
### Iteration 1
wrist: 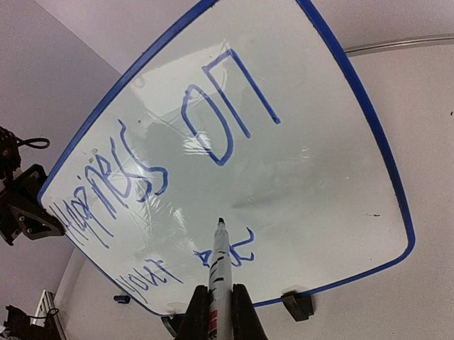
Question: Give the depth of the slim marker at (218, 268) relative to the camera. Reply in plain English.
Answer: Seen from the camera, the slim marker at (218, 268) lies at a depth of 10.0 cm.

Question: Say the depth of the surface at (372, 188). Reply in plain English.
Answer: The surface at (372, 188) sits 12.7 cm from the camera.

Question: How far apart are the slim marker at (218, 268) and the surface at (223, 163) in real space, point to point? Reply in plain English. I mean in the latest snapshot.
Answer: distance from the slim marker at (218, 268) to the surface at (223, 163) is roughly 6.4 cm


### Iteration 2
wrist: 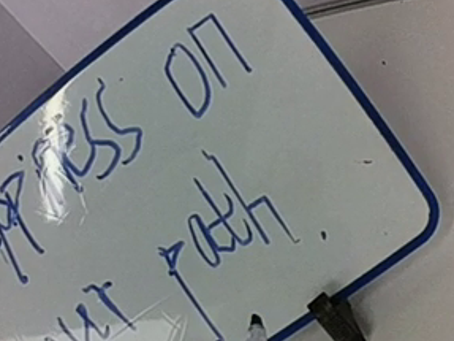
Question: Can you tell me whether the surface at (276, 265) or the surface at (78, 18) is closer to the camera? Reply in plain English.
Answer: Of the surface at (276, 265) and the surface at (78, 18), the shallower in depth is the surface at (276, 265).

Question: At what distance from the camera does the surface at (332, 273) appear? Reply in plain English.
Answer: The surface at (332, 273) appears at a camera distance of 30.7 cm.

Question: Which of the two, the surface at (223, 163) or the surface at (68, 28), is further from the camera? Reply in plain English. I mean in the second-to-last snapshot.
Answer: Of the surface at (223, 163) and the surface at (68, 28), the more distant from the viewpoint is the surface at (68, 28).

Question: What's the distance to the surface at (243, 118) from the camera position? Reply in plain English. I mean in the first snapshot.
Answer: The distance between the camera and the surface at (243, 118) comes out to 12.7 cm.

